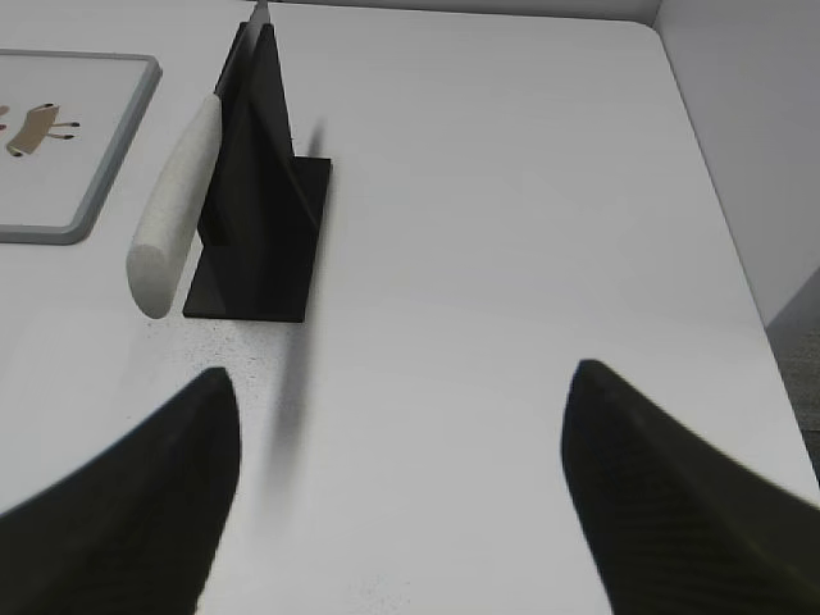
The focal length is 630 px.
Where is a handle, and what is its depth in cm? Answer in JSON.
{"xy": [173, 218], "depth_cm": 26.9}
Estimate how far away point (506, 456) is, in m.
0.361
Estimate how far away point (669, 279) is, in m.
0.442
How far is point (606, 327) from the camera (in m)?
0.417
